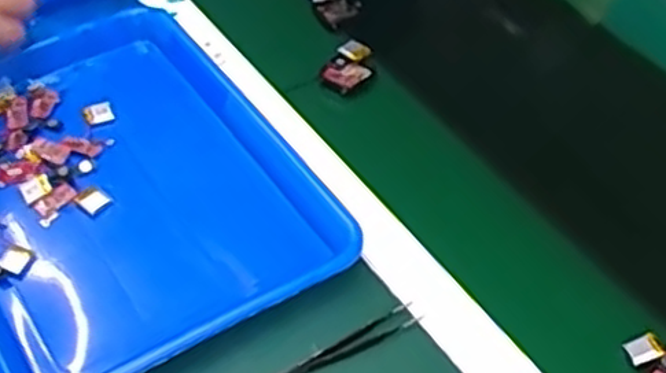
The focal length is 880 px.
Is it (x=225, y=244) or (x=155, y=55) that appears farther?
(x=155, y=55)

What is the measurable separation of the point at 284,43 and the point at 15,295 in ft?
1.563

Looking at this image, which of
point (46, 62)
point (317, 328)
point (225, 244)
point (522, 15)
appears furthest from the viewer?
point (522, 15)

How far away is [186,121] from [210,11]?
0.809ft

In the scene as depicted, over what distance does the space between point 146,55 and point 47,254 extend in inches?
8.75

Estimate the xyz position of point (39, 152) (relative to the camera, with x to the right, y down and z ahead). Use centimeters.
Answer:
(-21.9, -2.5, 64.3)

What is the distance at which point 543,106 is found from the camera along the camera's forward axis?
1155mm

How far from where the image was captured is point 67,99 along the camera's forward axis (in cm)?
69.6

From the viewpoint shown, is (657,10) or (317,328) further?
(657,10)

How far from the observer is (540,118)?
1154mm

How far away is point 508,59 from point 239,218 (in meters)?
0.802

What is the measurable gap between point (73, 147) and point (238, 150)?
0.124 meters

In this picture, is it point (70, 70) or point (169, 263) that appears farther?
point (70, 70)

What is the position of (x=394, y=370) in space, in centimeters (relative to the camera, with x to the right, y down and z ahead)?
(3.8, 11.4, 54.6)

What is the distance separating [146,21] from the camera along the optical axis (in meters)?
0.731

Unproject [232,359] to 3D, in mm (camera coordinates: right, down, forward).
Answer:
(-61, 105, 530)

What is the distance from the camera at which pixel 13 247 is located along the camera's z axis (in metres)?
0.584

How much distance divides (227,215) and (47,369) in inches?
6.34

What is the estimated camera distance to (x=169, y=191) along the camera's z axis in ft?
2.083

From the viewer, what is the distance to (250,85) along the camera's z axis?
2.479ft

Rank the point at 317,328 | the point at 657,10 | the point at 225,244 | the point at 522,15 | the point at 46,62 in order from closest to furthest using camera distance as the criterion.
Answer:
the point at 317,328, the point at 225,244, the point at 46,62, the point at 657,10, the point at 522,15

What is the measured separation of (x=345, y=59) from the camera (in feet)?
2.400

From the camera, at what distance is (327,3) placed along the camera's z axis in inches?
30.85
